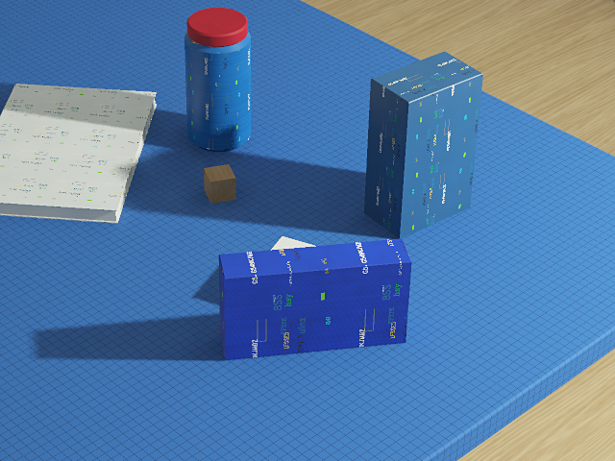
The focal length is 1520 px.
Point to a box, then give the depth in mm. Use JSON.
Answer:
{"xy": [422, 143], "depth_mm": 1490}

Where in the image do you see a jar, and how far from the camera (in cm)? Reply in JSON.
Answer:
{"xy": [218, 79], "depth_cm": 160.8}

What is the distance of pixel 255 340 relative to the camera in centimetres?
137.4

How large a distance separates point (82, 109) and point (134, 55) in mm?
161

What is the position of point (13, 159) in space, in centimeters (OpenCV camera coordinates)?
(-31.1, -7.5, 161.7)

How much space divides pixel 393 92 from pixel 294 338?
0.859ft

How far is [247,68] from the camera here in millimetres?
1624

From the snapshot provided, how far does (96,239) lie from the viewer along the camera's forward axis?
1.531 m

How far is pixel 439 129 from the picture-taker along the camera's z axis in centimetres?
149.6

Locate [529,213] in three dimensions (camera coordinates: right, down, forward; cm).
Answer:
(23.1, -1.7, 158.3)

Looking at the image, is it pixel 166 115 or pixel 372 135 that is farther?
pixel 166 115

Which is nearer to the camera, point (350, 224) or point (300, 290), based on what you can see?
point (300, 290)

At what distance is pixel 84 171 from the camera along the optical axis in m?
1.602

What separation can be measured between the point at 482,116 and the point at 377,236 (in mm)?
271

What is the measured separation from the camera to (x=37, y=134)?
5.443ft

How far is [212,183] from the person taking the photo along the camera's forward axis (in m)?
1.573

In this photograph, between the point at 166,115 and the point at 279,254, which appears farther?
the point at 166,115

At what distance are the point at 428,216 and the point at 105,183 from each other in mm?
336

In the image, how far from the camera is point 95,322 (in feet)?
4.672
